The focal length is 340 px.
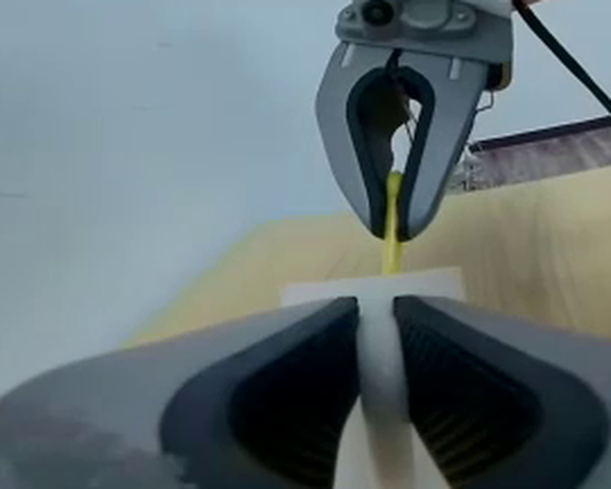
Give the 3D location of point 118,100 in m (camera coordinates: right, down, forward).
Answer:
(-0.247, -0.167, 0.394)

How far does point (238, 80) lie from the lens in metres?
0.576

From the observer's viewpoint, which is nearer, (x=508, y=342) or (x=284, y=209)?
(x=508, y=342)

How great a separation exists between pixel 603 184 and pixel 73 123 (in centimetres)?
60.3

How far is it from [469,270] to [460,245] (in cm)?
4.2

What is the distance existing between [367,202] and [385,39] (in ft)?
0.300

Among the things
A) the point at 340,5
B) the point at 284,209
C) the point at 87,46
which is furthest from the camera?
the point at 340,5

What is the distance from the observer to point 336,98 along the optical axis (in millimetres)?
177

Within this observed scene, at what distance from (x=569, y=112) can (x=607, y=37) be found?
1.763 ft

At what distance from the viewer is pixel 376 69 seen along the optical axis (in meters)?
0.165

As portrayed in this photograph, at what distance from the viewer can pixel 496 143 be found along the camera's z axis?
1991 millimetres

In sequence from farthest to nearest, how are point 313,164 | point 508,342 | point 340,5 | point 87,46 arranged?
point 340,5 > point 313,164 > point 87,46 > point 508,342

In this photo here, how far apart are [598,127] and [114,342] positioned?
250.4 cm

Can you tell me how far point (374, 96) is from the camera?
17.8 cm

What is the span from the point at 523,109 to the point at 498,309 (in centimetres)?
214.7

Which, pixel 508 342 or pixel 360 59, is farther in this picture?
pixel 360 59

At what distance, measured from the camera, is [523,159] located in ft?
5.707

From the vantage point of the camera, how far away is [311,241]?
482 mm

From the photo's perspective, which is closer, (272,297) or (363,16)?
(363,16)

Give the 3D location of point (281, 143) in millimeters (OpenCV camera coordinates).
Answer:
(-53, -206, 696)

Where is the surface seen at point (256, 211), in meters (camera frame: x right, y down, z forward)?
(-0.089, -0.058, 0.636)

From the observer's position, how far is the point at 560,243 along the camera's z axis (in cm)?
26.4

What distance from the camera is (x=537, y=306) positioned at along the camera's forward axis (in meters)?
0.229
